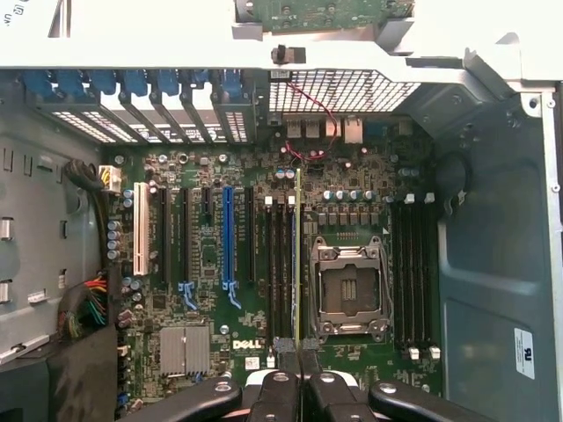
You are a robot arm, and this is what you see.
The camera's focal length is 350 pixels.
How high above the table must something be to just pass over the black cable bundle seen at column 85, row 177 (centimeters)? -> 6.5
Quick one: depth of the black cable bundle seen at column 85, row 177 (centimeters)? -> 27.4
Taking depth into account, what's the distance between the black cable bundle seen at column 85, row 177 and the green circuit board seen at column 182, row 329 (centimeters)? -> 15.9
